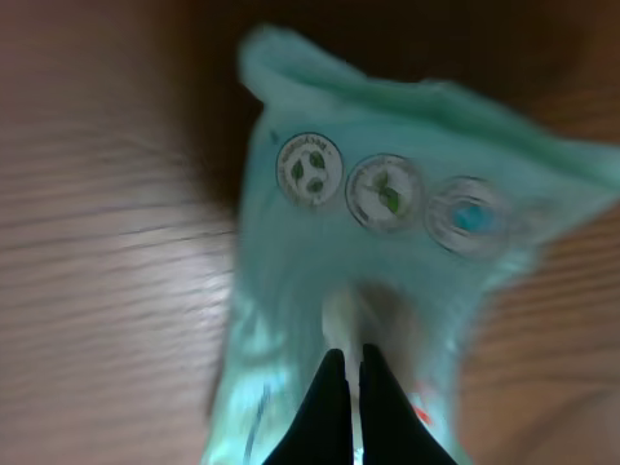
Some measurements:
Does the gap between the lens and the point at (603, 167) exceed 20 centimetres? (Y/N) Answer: N.
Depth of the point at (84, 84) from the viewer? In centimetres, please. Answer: I'd estimate 9.7 centimetres.
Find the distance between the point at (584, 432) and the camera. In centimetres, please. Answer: 15.8 centimetres.
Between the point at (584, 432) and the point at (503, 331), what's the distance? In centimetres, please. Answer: Straight line: 6.9 centimetres.
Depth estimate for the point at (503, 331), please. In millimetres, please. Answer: Estimated at 134 millimetres.
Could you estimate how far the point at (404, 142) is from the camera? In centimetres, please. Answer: The depth is 10.6 centimetres.
